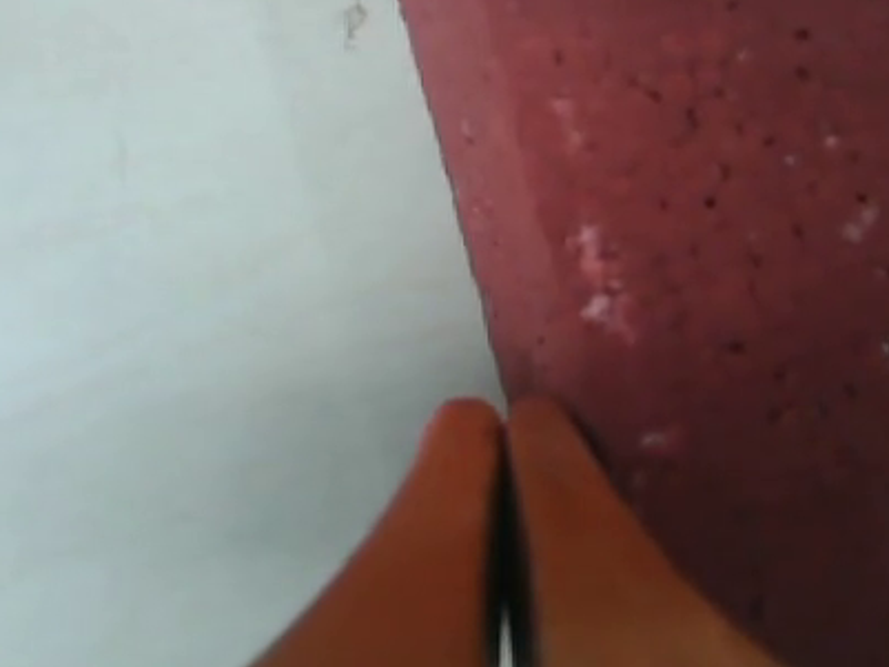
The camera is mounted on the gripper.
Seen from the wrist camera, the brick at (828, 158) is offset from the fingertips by 33mm to the right.
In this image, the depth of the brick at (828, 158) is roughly 111mm.
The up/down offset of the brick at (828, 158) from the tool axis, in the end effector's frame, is 36mm up.
